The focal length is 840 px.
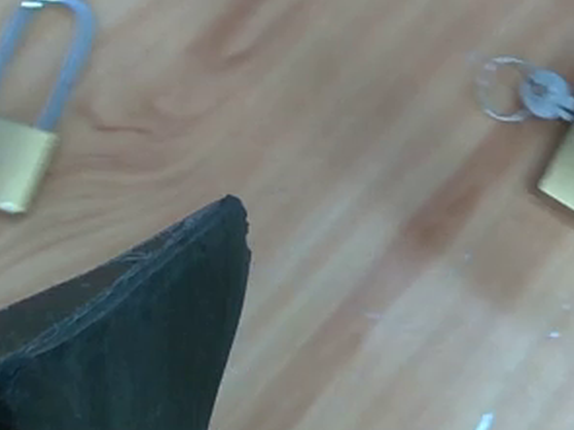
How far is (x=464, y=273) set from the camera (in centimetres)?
28.3

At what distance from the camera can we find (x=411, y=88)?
11.68 inches

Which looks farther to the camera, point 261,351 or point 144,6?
point 144,6

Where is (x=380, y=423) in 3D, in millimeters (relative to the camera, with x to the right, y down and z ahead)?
(30, 65, 271)

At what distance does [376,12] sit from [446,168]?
0.063 meters

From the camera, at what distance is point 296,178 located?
11.31 inches

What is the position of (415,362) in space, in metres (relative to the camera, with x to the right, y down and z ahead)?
(0.042, 0.048, 0.276)

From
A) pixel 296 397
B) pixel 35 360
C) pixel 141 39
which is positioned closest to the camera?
pixel 35 360

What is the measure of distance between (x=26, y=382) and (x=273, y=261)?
0.194 m

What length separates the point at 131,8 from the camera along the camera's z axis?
0.297m

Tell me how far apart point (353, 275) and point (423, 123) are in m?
0.059

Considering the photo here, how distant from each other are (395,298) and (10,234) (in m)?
0.117

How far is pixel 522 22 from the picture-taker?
30.5cm

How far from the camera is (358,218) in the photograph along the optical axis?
285mm

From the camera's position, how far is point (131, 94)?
0.290 metres

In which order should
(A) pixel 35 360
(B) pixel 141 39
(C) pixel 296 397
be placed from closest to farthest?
(A) pixel 35 360
(C) pixel 296 397
(B) pixel 141 39

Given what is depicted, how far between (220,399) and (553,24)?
0.177 meters

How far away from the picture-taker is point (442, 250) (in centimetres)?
28.5

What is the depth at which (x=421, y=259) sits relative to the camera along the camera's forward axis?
28.3 cm

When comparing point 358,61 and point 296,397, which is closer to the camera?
point 296,397

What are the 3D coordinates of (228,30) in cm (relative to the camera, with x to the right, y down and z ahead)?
(-1.9, -6.4, 29.7)

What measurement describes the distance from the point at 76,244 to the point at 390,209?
0.097 meters

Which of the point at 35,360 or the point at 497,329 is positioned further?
the point at 497,329
